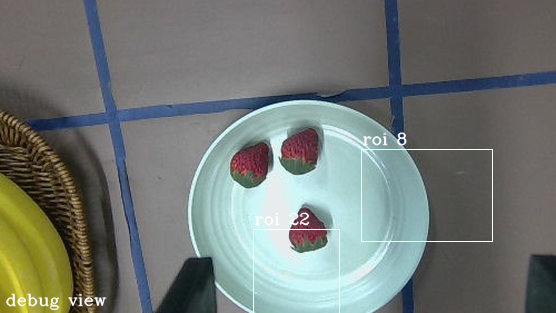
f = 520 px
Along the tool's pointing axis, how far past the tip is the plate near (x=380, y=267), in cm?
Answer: 27.3 centimeters
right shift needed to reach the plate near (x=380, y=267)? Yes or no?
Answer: yes
